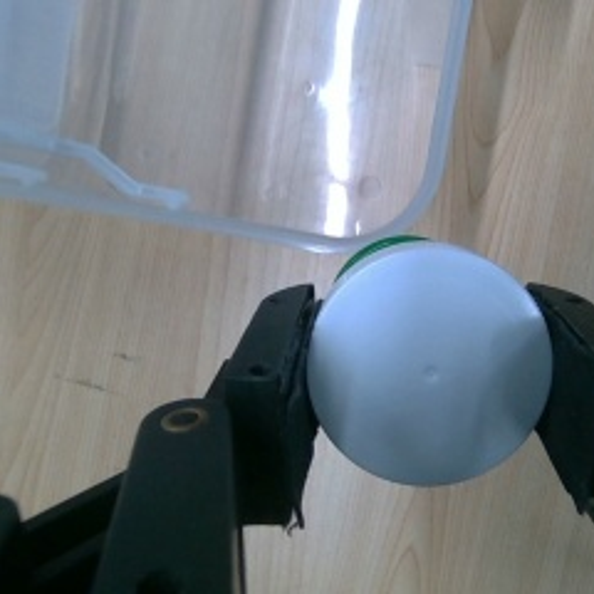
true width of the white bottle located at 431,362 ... 4 cm
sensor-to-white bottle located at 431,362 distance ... 9 cm
